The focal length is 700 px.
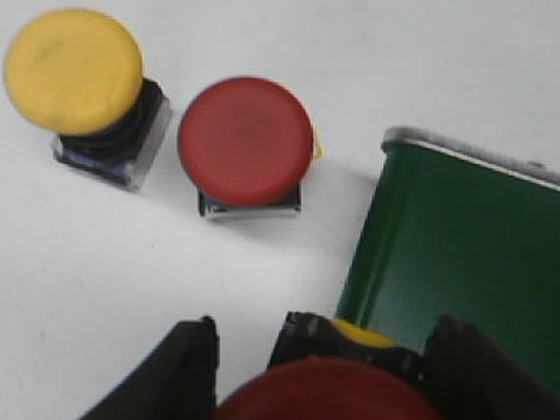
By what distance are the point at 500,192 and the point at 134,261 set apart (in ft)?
0.454

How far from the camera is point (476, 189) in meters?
0.204

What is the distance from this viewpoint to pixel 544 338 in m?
0.196

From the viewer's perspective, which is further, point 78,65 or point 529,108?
point 529,108

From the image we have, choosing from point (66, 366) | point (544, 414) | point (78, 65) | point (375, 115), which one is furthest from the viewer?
point (375, 115)

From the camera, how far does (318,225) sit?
0.896ft

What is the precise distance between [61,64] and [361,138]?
0.121 m

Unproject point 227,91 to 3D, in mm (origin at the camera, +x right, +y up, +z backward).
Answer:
(-15, 34, -203)

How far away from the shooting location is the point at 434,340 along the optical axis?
0.124 meters

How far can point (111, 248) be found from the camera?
0.887 ft

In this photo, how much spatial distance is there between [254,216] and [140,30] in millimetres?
91

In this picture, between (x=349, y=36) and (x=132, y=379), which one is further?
(x=349, y=36)

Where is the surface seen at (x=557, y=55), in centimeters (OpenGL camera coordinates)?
(11.6, 6.5, -28.9)

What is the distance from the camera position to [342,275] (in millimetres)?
269

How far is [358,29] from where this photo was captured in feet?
0.953

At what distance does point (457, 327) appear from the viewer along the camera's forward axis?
118mm

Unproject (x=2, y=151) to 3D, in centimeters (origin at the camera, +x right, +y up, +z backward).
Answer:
(-10.6, 2.2, -27.7)

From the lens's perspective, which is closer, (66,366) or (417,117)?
(66,366)

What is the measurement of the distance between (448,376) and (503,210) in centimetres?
10.1

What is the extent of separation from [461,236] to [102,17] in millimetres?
123

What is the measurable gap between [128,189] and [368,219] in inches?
4.22

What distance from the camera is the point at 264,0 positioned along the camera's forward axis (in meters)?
0.293

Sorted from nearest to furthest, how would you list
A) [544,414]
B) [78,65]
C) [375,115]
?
[544,414] < [78,65] < [375,115]
